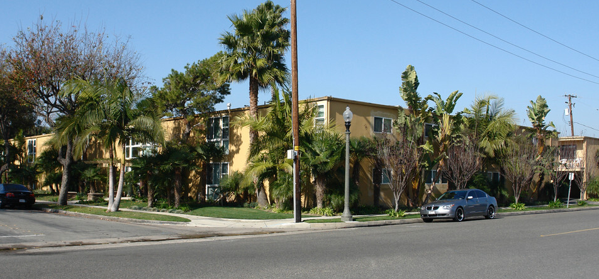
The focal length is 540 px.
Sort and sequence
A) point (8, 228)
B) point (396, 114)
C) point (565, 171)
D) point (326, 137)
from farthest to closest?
1. point (565, 171)
2. point (396, 114)
3. point (326, 137)
4. point (8, 228)

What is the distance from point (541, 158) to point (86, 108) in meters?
26.3

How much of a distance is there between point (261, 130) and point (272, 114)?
0.87m

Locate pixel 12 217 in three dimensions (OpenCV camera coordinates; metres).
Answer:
(-11.70, 3.20, 21.86)

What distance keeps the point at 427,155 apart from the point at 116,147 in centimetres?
2005

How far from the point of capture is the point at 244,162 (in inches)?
1073

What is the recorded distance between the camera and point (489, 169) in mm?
34632

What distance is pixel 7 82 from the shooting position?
30.4 meters

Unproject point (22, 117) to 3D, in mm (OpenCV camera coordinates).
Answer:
(-20267, -1591, 39274)

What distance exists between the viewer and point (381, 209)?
26396 millimetres

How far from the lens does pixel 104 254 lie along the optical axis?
1148 centimetres

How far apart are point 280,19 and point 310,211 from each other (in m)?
9.04

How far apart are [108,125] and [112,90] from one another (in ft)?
5.34

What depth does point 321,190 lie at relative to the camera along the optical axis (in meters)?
24.5

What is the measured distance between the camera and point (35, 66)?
27742 millimetres

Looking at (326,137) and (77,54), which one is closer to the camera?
(326,137)

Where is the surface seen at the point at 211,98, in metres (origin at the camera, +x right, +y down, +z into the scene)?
(-5.41, -2.52, 33.02)

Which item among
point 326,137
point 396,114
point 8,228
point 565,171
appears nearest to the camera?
point 8,228

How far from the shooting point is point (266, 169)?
24.1m

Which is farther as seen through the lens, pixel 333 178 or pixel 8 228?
pixel 333 178

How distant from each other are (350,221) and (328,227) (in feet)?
4.33

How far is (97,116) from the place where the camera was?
23.8 m
